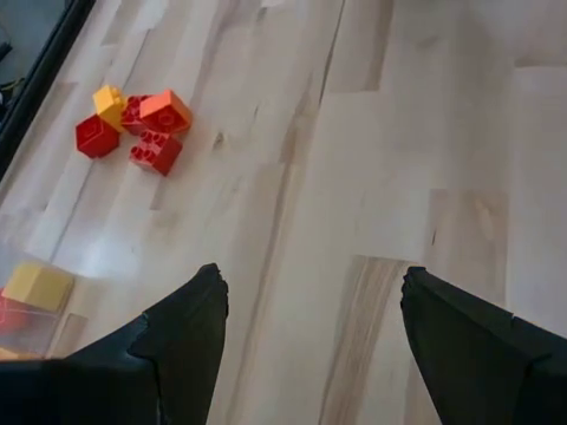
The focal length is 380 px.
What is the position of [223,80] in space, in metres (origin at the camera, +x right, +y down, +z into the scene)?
(-0.055, -0.122, 0.354)

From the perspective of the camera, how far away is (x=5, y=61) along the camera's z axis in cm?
248.0

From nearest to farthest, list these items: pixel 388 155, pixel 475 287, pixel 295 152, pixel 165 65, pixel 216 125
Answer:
pixel 475 287 < pixel 388 155 < pixel 295 152 < pixel 216 125 < pixel 165 65

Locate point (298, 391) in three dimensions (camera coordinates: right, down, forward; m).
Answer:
(0.009, 0.105, 0.222)

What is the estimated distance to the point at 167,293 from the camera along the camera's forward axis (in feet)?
0.93

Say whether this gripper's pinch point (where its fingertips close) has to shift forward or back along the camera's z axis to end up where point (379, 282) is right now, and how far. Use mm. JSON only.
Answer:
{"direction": "forward", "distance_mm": 121}

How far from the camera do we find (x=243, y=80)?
0.34m

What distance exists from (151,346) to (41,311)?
302 mm

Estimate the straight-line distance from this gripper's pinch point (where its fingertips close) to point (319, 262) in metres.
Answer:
0.14

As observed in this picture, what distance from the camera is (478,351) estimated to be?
6.9cm

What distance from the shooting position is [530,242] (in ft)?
0.69

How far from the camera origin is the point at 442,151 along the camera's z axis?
9.81 inches

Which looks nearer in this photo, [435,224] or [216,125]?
[435,224]

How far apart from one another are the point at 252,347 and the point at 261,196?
10.8 cm

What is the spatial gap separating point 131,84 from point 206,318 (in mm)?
390

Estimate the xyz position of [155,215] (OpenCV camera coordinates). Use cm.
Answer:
(-10.7, 0.2, 31.8)

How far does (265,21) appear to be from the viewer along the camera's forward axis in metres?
0.37

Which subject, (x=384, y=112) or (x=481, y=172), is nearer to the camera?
(x=481, y=172)

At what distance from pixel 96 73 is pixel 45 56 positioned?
0.09 m

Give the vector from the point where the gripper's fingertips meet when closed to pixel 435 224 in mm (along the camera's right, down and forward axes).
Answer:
(83, -13, 122)

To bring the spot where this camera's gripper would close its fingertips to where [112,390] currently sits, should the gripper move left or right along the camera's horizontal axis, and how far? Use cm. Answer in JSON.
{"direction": "left", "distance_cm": 3.0}

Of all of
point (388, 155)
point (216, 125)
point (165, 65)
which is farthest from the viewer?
point (165, 65)

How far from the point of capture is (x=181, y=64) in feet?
1.27

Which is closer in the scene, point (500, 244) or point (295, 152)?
point (500, 244)

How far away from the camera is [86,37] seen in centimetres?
48.3

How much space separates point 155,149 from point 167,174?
2.3 cm

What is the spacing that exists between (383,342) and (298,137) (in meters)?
0.16
